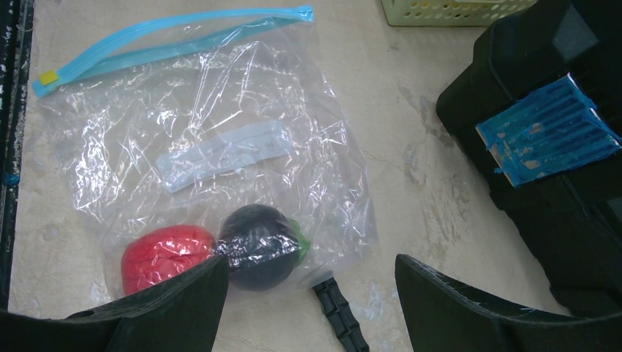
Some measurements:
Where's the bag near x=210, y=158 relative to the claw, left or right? left
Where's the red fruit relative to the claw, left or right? left
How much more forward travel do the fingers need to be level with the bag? around 0.149 m
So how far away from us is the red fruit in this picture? around 0.217 m
